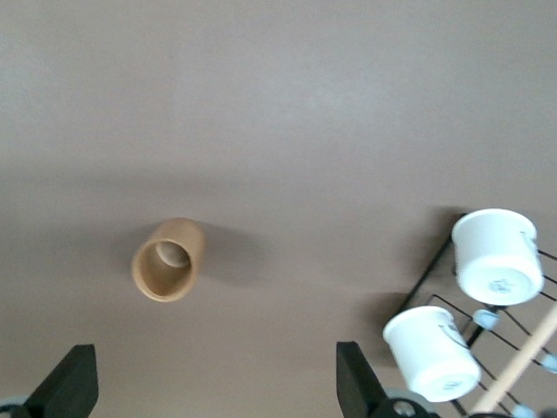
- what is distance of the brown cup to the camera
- Roughly 59.7 centimeters.
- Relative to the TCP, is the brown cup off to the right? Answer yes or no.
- No.
